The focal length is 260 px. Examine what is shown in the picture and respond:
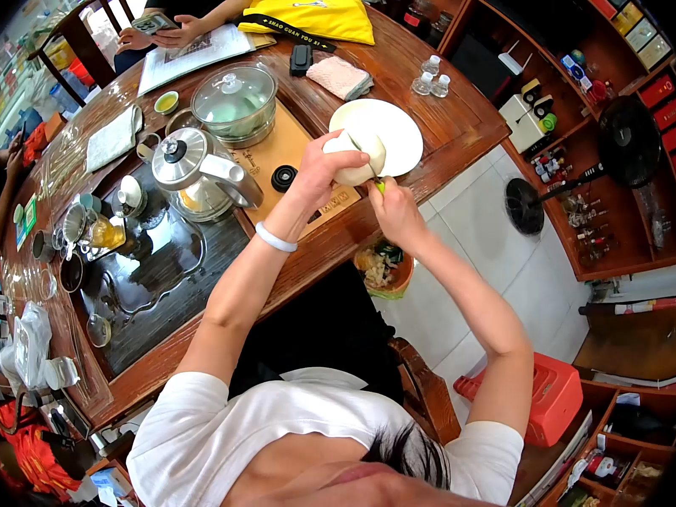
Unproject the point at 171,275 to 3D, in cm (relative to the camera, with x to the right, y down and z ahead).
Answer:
(-31.2, 4.1, 41.5)

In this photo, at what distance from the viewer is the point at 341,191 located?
0.48 m

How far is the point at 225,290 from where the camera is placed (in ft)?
1.03

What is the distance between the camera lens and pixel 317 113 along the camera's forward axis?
473 millimetres

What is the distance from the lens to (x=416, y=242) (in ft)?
1.06

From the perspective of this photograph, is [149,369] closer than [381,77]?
Yes

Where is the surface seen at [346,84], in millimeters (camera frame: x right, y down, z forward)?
(20, -354, 460)

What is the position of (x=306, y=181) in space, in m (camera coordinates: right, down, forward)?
(-0.037, -0.087, 0.304)

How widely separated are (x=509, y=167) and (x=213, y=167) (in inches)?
61.90

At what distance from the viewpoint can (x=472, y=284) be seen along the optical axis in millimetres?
295

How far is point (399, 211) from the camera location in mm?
320

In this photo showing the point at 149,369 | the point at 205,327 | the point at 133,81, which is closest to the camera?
the point at 205,327

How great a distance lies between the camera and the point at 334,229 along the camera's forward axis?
0.43 m

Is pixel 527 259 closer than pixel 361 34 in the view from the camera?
No

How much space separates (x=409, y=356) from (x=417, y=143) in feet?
1.33

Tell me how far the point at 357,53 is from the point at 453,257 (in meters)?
0.55

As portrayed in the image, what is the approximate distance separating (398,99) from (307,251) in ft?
1.31

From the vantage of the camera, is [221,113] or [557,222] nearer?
[221,113]

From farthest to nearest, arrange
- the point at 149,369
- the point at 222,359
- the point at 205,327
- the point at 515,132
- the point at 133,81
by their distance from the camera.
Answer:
the point at 515,132, the point at 133,81, the point at 149,369, the point at 205,327, the point at 222,359

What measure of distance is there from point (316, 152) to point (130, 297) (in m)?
0.46

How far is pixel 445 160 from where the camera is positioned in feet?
1.58

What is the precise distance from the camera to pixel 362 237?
1.449 ft

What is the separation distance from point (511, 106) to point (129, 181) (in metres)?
1.74
